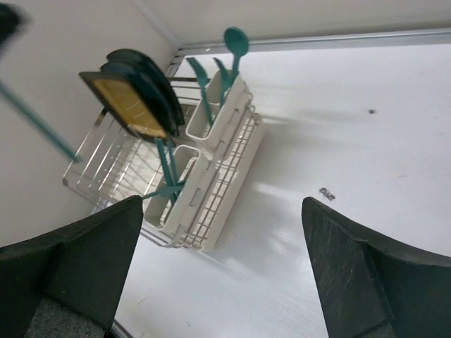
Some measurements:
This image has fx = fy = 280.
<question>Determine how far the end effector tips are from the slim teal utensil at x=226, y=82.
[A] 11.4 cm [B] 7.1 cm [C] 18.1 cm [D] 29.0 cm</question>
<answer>D</answer>
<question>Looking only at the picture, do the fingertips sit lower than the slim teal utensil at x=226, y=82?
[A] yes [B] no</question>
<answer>A</answer>
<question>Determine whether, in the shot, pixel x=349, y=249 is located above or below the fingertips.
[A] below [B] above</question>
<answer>A</answer>
